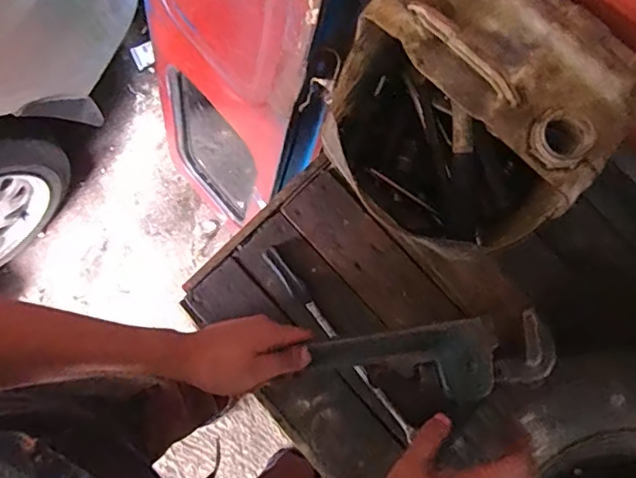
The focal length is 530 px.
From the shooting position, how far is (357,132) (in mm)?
759

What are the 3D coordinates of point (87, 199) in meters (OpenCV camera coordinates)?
(-0.685, -0.119, 1.571)

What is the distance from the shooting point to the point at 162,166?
61.70 inches

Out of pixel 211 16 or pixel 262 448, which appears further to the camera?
pixel 262 448

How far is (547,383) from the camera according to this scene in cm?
63.0

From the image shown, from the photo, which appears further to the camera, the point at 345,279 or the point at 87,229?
the point at 87,229

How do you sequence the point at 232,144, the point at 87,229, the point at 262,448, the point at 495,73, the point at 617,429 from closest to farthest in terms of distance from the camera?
the point at 495,73 → the point at 617,429 → the point at 262,448 → the point at 87,229 → the point at 232,144

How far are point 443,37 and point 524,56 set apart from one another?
9.1 centimetres

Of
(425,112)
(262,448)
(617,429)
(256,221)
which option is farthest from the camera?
(262,448)

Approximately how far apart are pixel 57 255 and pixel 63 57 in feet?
2.080

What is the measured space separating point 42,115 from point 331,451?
0.964 meters

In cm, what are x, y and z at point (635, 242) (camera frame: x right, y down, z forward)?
(49.8, 0.4, 82.1)

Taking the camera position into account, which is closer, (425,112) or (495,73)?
(495,73)

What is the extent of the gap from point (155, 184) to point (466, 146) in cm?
112.1

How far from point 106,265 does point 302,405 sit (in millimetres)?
999

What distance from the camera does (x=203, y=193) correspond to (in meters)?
1.403

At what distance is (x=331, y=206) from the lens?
0.798 m

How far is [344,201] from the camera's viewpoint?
79.4cm

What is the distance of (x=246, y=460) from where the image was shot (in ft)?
4.569

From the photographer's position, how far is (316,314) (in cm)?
77.4

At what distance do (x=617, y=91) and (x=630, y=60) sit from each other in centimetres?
4.1

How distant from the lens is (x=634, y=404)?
63.4cm

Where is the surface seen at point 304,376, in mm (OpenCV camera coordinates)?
(-19, 195, 768)
